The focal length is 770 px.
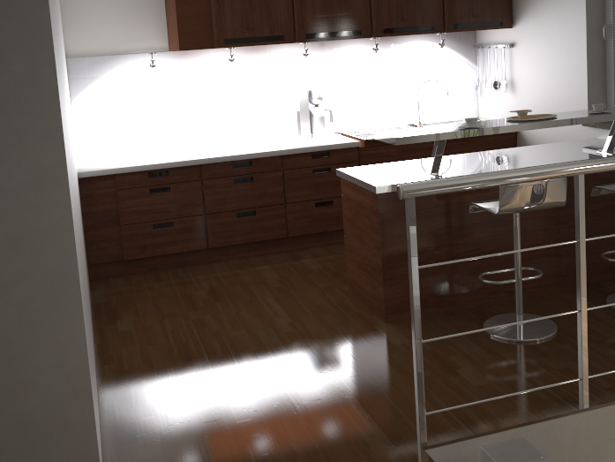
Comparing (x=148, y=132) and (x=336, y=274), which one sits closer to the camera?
(x=336, y=274)

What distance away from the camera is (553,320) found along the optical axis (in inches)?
170

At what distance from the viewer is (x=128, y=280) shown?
559 centimetres

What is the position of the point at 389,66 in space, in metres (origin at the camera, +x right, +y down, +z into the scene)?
(0.71, -1.42, 6.56)

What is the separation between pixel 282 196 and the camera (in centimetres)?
588

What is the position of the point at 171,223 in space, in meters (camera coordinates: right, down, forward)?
(-0.99, -0.06, 5.68)

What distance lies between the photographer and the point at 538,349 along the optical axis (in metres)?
3.96

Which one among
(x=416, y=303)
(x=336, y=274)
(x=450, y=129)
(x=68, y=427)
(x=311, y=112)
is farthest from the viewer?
(x=311, y=112)

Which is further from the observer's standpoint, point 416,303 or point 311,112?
point 311,112

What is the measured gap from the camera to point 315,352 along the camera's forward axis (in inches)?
162

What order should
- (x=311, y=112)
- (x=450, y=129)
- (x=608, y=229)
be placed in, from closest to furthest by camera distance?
(x=450, y=129)
(x=608, y=229)
(x=311, y=112)

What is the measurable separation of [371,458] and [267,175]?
3.04 m

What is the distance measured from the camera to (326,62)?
639cm

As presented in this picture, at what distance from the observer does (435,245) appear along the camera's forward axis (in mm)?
4428

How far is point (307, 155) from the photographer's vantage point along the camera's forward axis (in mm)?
5862

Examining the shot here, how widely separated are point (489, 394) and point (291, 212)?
2.71 m

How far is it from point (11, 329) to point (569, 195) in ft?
10.8

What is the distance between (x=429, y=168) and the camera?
4410 mm

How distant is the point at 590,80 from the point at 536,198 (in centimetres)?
196

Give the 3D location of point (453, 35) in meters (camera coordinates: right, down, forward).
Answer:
(1.30, -1.72, 6.67)

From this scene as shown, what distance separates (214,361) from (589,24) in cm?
344

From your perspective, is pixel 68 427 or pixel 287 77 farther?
pixel 287 77

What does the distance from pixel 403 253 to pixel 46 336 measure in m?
2.26
